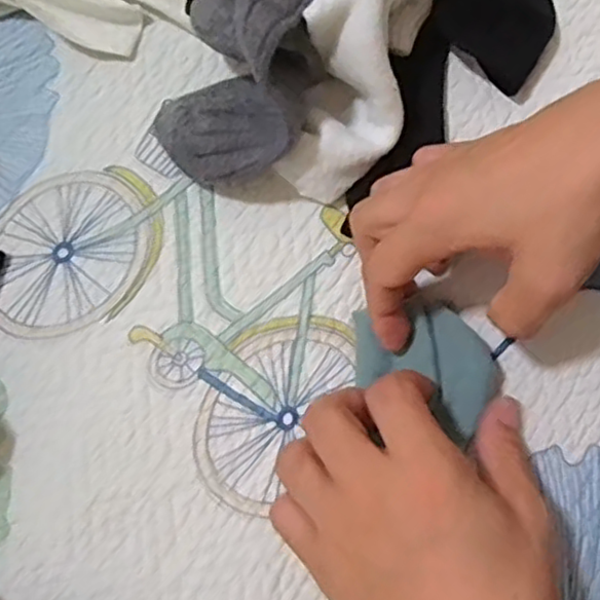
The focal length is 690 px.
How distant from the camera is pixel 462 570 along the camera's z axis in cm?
27.9

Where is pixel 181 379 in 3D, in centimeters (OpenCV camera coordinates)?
(-6.4, 4.3, 40.3)

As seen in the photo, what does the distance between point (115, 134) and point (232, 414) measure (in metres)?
0.186

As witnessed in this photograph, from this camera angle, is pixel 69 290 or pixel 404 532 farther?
pixel 69 290

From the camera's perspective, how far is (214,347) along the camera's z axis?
0.403 m

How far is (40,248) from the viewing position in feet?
1.418

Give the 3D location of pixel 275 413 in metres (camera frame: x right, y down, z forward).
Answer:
(-0.011, 0.062, 0.390)

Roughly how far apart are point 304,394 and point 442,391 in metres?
0.077

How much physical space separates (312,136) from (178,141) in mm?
75

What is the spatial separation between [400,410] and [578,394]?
117 millimetres

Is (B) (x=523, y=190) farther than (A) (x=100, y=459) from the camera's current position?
No

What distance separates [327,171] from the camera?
38.6cm

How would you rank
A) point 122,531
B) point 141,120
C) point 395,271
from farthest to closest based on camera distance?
1. point 141,120
2. point 122,531
3. point 395,271

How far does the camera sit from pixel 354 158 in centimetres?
38.9

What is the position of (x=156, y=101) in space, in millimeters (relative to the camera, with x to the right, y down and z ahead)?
(-87, -124, 440)

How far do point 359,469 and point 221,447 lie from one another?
10.2 cm

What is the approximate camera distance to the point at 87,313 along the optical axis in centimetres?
41.8

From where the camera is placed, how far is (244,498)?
38.3 cm

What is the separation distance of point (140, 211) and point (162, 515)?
173 mm

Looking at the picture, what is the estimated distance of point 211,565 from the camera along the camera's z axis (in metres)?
0.382

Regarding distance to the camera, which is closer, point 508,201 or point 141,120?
point 508,201

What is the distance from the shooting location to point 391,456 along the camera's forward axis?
0.307m

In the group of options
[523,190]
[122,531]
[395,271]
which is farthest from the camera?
[122,531]
